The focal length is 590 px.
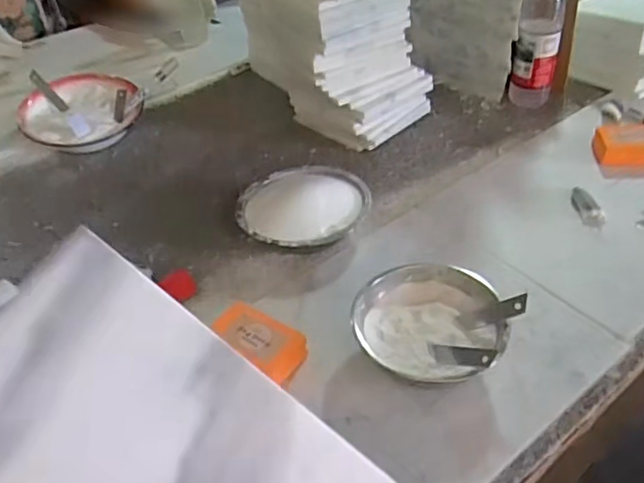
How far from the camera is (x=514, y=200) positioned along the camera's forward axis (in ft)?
2.531

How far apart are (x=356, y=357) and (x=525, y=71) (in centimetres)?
58.0

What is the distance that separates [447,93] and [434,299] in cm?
51.6

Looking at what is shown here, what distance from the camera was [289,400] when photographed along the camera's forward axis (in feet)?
1.174

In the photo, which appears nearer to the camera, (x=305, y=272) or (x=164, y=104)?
(x=305, y=272)

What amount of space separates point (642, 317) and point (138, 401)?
52.5 cm

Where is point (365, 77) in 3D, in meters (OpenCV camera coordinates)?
(0.064, -0.243, 0.874)

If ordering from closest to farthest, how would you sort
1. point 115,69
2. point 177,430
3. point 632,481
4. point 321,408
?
1. point 177,430
2. point 321,408
3. point 115,69
4. point 632,481

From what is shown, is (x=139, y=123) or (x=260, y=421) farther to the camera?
(x=139, y=123)

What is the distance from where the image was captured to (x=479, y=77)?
97.9 cm

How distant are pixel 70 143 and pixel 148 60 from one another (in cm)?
35.4

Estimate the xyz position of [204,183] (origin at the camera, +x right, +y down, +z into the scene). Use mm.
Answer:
(-171, -85, 858)

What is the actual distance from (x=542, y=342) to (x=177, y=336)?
15.93 inches

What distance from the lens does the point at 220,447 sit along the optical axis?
0.342 meters

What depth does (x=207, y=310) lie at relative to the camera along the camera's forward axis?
0.666 meters

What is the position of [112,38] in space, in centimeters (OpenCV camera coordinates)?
(-44.7, -43.2, 126.1)

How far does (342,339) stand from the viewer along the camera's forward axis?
0.621 metres

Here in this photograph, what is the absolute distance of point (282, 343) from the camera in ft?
1.915

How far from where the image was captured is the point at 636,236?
0.712 m

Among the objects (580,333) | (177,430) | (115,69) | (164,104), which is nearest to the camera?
(177,430)

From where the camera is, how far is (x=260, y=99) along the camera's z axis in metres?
1.046

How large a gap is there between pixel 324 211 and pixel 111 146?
431 mm
